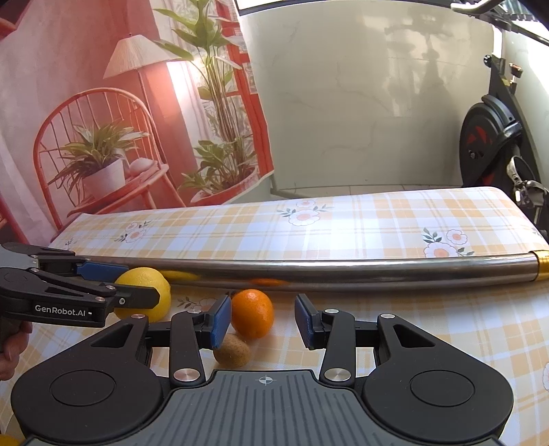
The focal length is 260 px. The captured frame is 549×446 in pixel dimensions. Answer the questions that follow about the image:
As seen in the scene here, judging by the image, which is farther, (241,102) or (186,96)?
(241,102)

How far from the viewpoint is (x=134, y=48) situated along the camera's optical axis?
1.836ft

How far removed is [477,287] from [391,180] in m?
1.22

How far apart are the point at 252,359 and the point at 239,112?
3.216ft

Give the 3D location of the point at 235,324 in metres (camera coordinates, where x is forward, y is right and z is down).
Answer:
(0.189, -0.021, 0.065)

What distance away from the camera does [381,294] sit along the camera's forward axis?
0.655 feet

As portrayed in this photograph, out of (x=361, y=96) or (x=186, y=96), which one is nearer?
(x=186, y=96)

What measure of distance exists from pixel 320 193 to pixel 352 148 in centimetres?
29.1

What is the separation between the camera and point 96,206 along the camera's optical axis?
66.6 cm

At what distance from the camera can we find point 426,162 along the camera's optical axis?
1100 millimetres

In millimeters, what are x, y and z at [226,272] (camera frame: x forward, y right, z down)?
(233, -34, 30)

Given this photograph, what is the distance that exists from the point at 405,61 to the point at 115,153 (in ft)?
4.11

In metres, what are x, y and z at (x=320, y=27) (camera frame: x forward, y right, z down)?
(0.836, 0.259, -0.956)

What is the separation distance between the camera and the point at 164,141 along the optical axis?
774 millimetres

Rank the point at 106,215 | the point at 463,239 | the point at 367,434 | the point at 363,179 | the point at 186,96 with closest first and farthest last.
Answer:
the point at 367,434 → the point at 463,239 → the point at 106,215 → the point at 186,96 → the point at 363,179

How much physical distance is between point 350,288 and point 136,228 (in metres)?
0.36

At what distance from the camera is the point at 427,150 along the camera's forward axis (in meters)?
1.06

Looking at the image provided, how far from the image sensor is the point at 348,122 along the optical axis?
110.6 centimetres

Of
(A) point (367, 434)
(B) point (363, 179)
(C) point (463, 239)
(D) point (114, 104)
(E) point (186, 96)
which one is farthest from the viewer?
(B) point (363, 179)

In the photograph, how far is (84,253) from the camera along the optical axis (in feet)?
1.25

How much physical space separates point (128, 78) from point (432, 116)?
1303 millimetres

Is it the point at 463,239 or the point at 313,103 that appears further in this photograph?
the point at 313,103

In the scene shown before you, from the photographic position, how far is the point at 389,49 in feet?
2.68
